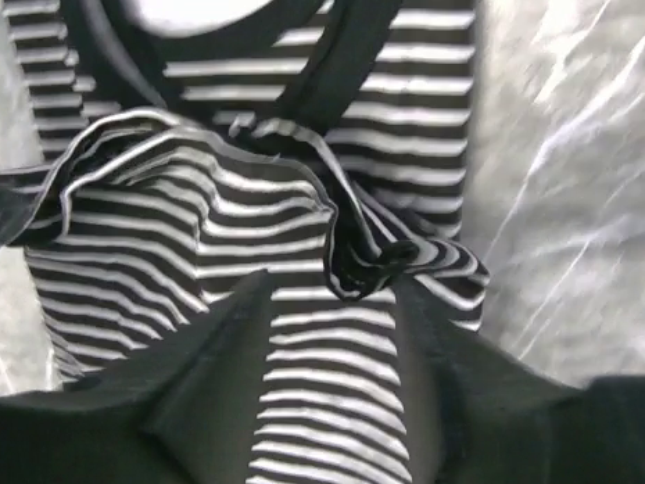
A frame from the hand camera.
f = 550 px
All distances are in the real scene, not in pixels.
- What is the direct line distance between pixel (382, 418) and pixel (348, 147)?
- about 11.5 cm
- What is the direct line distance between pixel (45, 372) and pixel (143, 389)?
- about 31.2 cm
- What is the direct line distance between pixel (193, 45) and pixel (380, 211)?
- about 9.4 cm
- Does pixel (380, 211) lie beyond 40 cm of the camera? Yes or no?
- no
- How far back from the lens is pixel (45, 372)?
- about 34.3 cm
